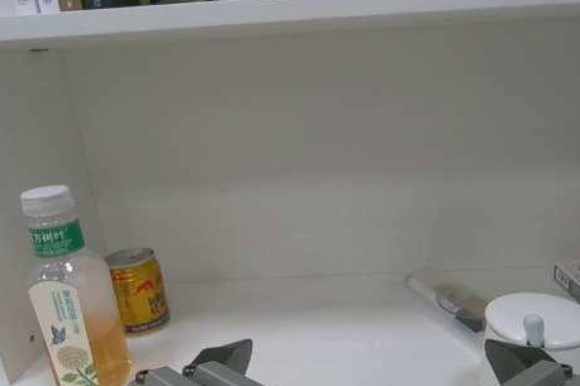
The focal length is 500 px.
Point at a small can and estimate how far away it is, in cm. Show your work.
Location: (137, 281)
Edge pixels: (129, 249), (150, 330)
Size in pixels = sqrt((150 - 129)^2 + (330 - 249)^2) = 84 px
True size ≈ 10.0 cm
Depth = focal length * true size / size in pixels = 500 * 10.0 / 84 = 59.5 cm
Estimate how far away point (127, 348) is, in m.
0.519
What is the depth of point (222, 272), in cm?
72.8
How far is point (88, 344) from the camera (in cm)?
46.1
